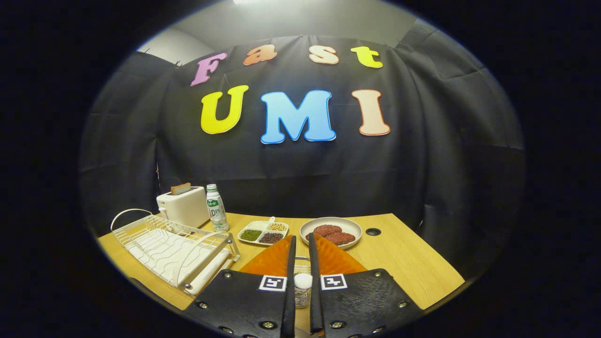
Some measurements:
Q: Need the closer of point (247, 222) and the toaster near (184, 207) to the camera. Reply in plain English.
A: The toaster near (184, 207) is in front.
Q: Need the closer of the wooden table near (413, 263) and point (339, 98) to the camera. Reply in plain English.
A: The wooden table near (413, 263) is in front.
Q: Need the closer of the orange plate near (338, 260) and the bottle near (216, 207) to the camera. Reply in plain English.
A: The orange plate is in front.
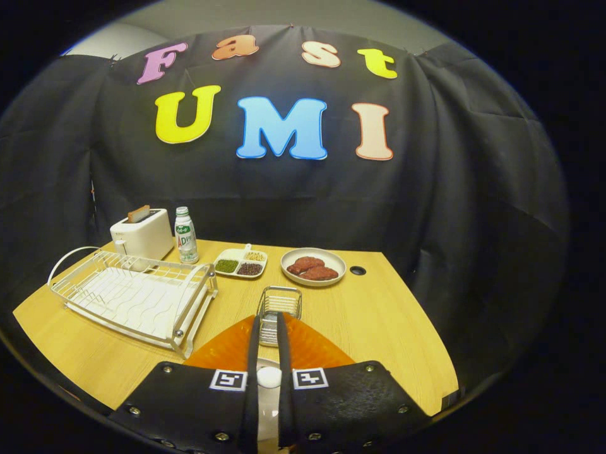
Q: Need the closer of point (128, 245) and point (141, 308) to the camera. Reply in plain English.
A: Point (141, 308) is in front.
Q: Need the closer of point (104, 265) and point (220, 343) to the camera. Reply in plain English.
A: Point (220, 343) is in front.
Q: Need the closer of point (251, 285) and point (278, 132) to the camera. Reply in plain English.
A: Point (251, 285) is in front.
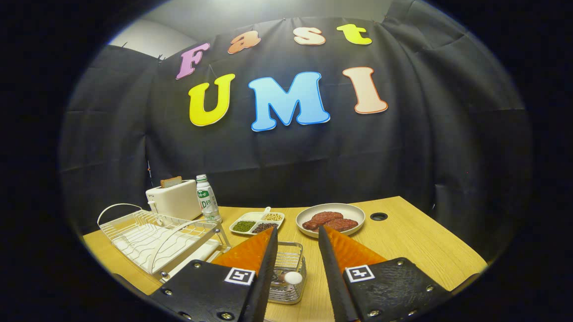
Q: Need the closer of the tabletop near (413, 248) and the bottle near (207, 198) to the camera. Reply in plain English.
A: The tabletop is in front.
Q: Need the closer of the plate near (305, 216) and point (192, 115) to the camera. Reply in plain English.
A: The plate near (305, 216) is in front.
